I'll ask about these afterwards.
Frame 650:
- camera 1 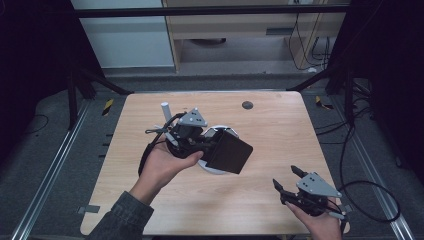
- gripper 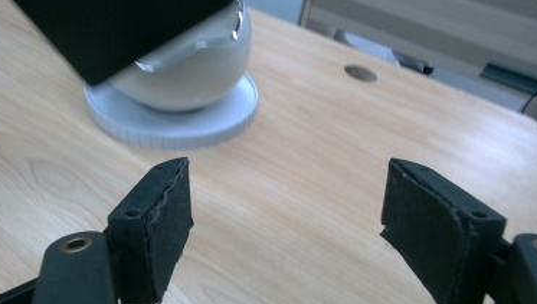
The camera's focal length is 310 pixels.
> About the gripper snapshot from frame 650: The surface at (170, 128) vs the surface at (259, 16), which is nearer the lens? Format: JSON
{"value": "surface at (170, 128)"}
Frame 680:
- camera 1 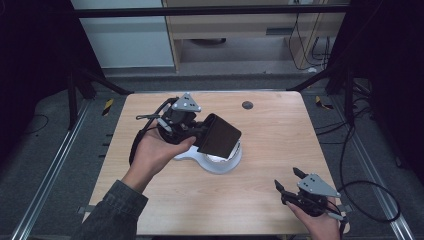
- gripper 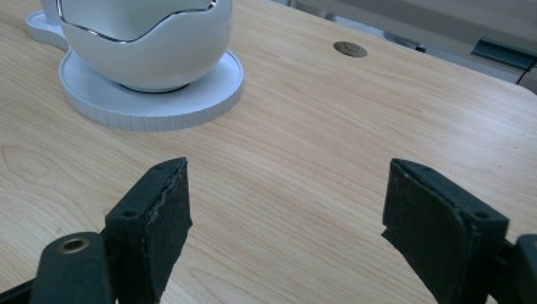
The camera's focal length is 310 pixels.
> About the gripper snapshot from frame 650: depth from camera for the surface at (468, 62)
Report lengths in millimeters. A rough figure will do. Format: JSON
{"value_mm": 1239}
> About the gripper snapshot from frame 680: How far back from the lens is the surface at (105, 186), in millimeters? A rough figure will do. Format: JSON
{"value_mm": 204}
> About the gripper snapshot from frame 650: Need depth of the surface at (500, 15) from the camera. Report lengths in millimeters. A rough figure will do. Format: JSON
{"value_mm": 1129}
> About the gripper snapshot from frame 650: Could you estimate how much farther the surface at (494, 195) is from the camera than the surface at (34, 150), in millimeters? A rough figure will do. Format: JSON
{"value_mm": 66}
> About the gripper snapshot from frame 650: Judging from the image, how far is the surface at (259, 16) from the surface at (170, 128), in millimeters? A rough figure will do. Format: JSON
{"value_mm": 374}
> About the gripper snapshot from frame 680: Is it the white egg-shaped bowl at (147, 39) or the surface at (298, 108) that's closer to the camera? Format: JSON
{"value": "white egg-shaped bowl at (147, 39)"}
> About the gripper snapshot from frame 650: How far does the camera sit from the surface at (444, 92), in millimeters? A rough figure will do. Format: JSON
{"value_mm": 458}
